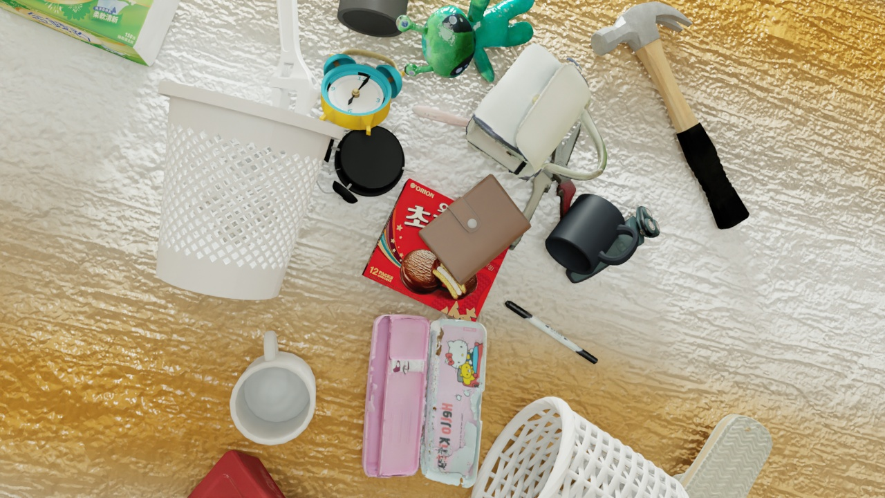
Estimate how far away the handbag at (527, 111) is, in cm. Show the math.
Edges: (466, 138), (601, 139)
Actual size across the view ≈ 17.1 cm
Size in pixels = sqrt((601 - 466)^2 + (139 - 138)^2) = 135 px
Focal length ≈ 630 px
Depth = focal length * actual size / size in pixels = 630 * 17.1 / 135 = 79.8 cm
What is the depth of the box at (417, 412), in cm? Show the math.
Edges: (424, 318), (424, 476)
Actual size across the view ≈ 19.7 cm
Size in pixels = 476 - 318 = 158 px
Depth = focal length * actual size / size in pixels = 630 * 19.7 / 158 = 78.6 cm
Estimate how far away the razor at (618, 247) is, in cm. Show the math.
Edges: (573, 283), (650, 214)
Actual size across the view ≈ 13.8 cm
Size in pixels = sqrt((650 - 573)^2 + (283 - 214)^2) = 103 px
Depth = focal length * actual size / size in pixels = 630 * 13.8 / 103 = 84.4 cm
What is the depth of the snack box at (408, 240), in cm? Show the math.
Edges: (384, 225), (495, 279)
Actual size across the view ≈ 15.6 cm
Size in pixels = sqrt((495 - 384)^2 + (279 - 225)^2) = 123 px
Depth = focal length * actual size / size in pixels = 630 * 15.6 / 123 = 79.9 cm
